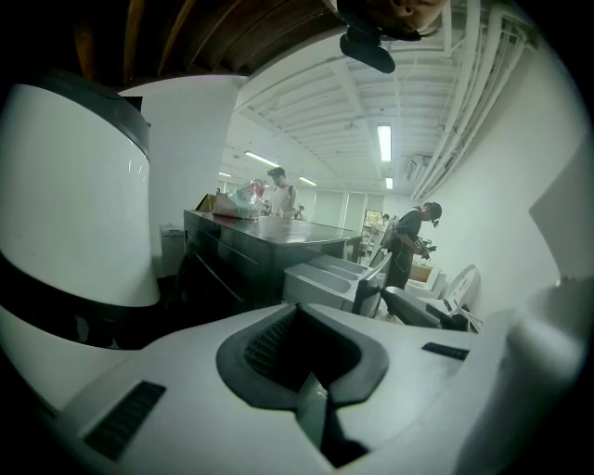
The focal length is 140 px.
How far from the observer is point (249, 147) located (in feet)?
11.281

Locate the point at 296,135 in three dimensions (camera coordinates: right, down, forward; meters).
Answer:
(0.042, -2.221, 2.790)

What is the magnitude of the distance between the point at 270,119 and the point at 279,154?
159.2 cm

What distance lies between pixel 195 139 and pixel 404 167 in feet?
14.556

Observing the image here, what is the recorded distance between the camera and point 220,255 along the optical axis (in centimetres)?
26.2

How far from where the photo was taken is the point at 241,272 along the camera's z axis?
21.4 centimetres

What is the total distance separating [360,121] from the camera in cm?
162.8

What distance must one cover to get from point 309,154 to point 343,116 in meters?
1.779

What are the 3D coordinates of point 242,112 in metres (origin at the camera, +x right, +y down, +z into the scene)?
(-0.885, -2.073, 1.864)

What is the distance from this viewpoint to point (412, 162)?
2.308 metres

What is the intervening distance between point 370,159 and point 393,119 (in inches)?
69.13

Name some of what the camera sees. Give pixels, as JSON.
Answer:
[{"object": "drawer", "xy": [325, 278]}, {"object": "person", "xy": [408, 246]}]

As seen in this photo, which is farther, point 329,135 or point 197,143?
point 329,135

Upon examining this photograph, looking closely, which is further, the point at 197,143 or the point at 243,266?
the point at 197,143

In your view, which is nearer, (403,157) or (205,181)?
(205,181)

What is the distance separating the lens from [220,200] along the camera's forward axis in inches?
16.46

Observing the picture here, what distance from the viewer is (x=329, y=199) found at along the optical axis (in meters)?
5.323

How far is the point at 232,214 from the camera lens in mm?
433
